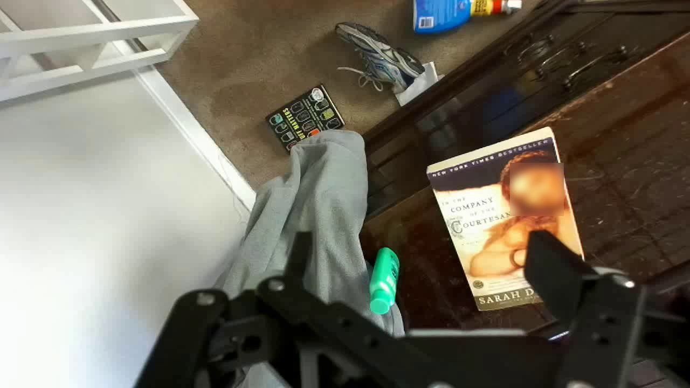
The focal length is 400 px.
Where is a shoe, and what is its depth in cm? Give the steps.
Location: (394, 68)
Edges: (359, 80), (386, 39)
Size in pixels = sqrt((386 - 359)^2 + (80 - 39)^2) = 49 px
Actual size: about 13.3 cm
Distance from the camera = focal length * actual size / size in pixels = 400 * 13.3 / 49 = 108.6 cm
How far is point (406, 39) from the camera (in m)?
1.052
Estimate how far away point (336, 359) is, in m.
0.085
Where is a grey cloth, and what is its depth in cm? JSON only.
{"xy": [312, 201], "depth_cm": 53.4}
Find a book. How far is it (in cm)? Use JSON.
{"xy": [499, 187], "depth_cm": 43.1}
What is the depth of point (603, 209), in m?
0.442
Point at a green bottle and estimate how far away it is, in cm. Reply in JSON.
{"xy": [386, 265], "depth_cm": 48.5}
